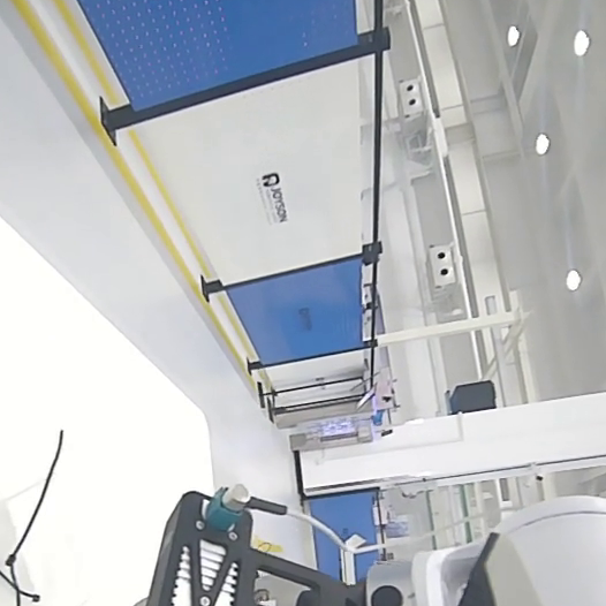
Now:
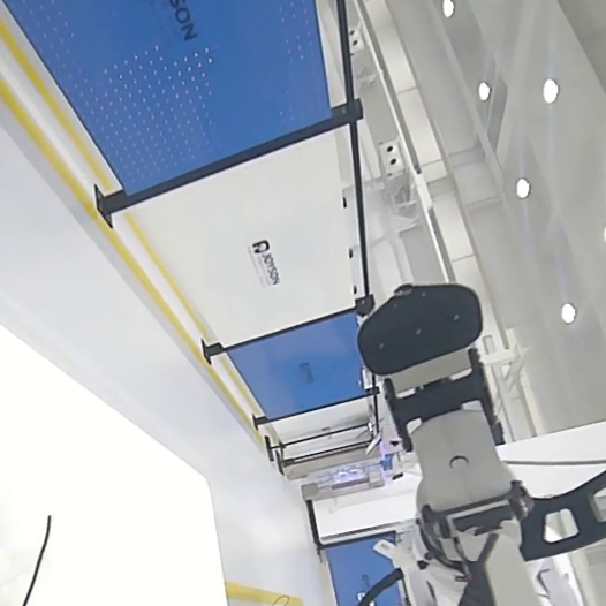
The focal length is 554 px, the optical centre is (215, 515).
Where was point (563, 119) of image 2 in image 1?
[591, 74]
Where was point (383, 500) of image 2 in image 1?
[370, 456]
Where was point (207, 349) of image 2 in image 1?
[207, 286]
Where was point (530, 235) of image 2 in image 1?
[544, 194]
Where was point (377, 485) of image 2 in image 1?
[365, 440]
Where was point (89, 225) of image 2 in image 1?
[92, 140]
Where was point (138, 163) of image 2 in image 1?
[148, 76]
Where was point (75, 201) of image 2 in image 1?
[78, 112]
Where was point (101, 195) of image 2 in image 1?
[107, 108]
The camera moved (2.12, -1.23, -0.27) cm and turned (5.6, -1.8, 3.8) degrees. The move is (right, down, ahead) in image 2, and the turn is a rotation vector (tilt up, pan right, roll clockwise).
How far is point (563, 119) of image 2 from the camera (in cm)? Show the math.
Same point in image 1: (591, 74)
Lens distortion: too large to triangulate
Depth ≈ 439.3 cm
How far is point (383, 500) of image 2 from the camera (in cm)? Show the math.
Same point in image 1: (370, 456)
Lens distortion: small
Without the rotation = (370, 456) rotated by (-5.6, 1.8, -3.8) degrees = (385, 499)
Parallax in x = 385 − 383 = 2 px, too small to triangulate
Depth ≈ 554.9 cm
